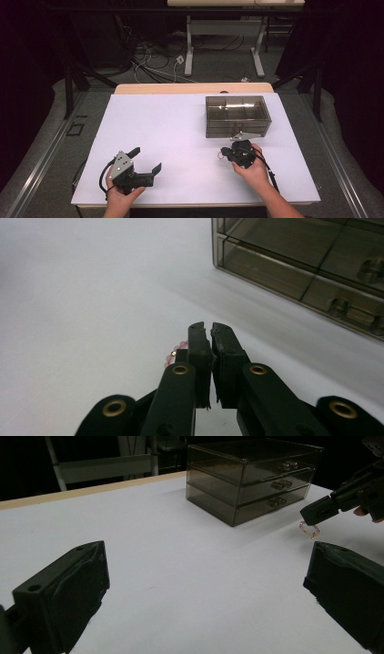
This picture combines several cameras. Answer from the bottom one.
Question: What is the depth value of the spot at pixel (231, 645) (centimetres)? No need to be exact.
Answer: 17 centimetres.

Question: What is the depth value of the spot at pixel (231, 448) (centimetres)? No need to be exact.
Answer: 37 centimetres.

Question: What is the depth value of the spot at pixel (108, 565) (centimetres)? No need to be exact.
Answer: 25 centimetres.

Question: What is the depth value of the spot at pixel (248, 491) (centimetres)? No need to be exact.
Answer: 32 centimetres.

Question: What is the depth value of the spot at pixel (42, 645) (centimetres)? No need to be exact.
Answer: 6 centimetres.

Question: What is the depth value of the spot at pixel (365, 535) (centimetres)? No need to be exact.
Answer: 34 centimetres.

